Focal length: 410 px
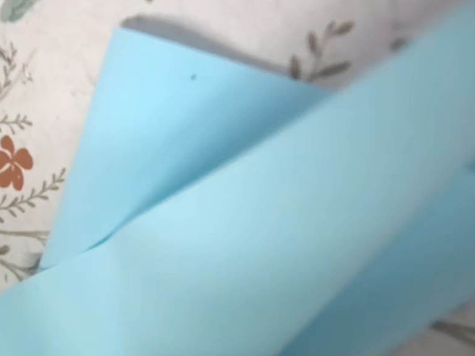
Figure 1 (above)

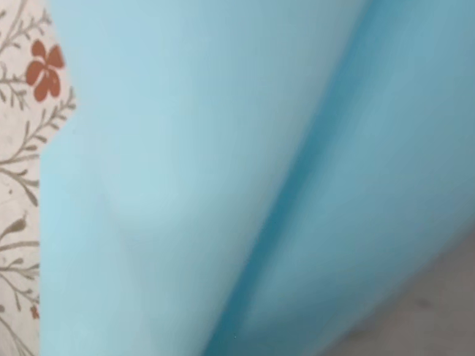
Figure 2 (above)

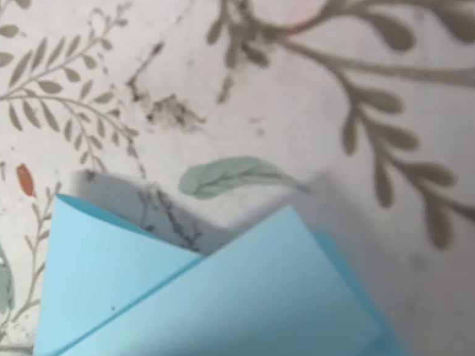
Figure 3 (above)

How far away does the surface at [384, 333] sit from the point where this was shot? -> 77 millimetres
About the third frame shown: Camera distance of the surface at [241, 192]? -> 84 millimetres
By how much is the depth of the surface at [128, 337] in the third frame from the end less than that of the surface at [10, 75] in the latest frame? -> 23 millimetres
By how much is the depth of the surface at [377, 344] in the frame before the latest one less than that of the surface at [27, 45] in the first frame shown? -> 28 millimetres
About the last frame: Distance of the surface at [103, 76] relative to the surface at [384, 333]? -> 73 millimetres
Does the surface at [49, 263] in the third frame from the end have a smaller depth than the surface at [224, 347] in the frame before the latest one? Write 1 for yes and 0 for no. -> 0
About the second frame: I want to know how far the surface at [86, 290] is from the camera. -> 85 millimetres
